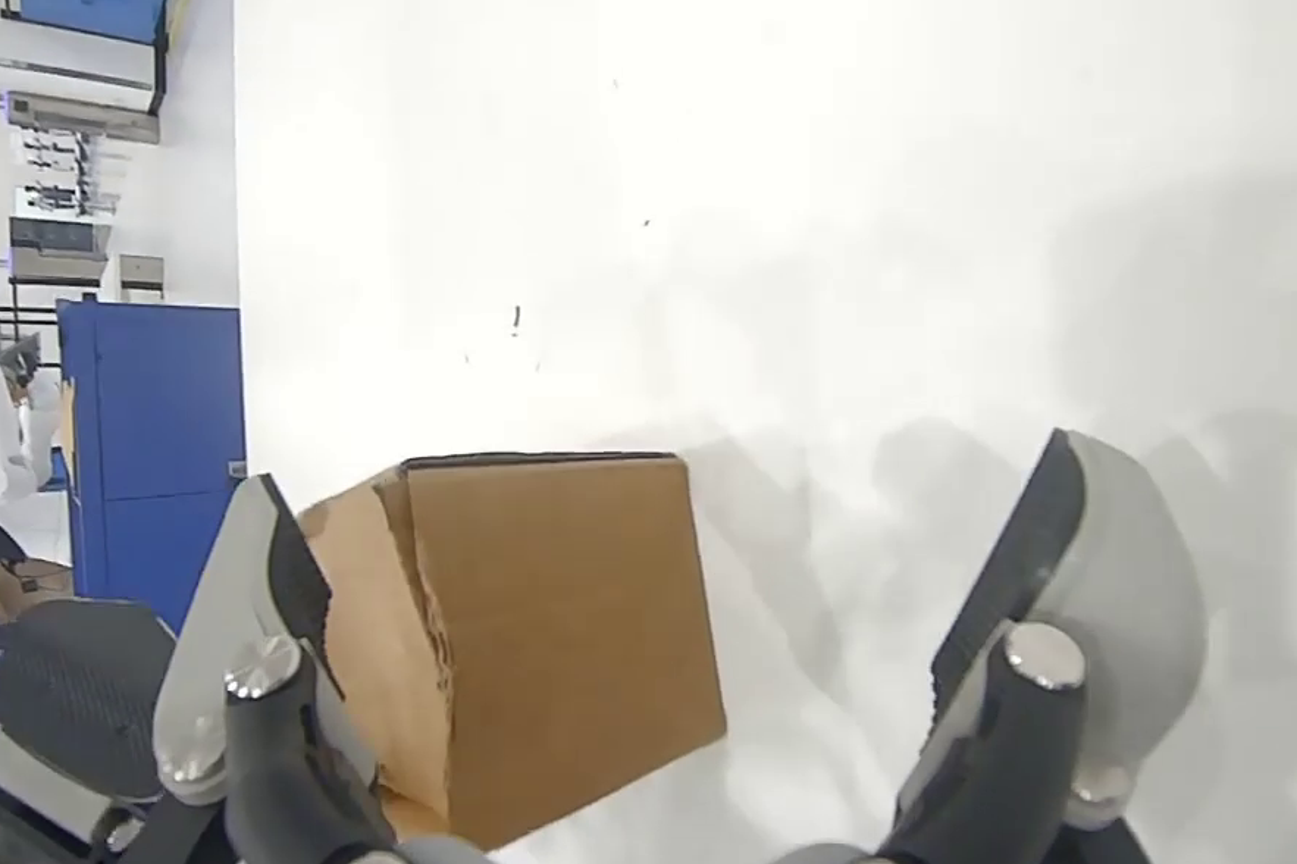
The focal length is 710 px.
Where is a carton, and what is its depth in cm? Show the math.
Position in the image: (551, 629)
Edges: (489, 454), (545, 826)
Span in pixels = sqrt((545 - 489)^2 + (826 - 454)^2) = 376 px
True span: about 8.0 cm
Distance = focal length * true span / span in pixels = 710 * 8.0 / 376 = 15.1 cm
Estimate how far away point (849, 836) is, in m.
0.163
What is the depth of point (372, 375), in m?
0.381
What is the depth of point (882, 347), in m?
0.152
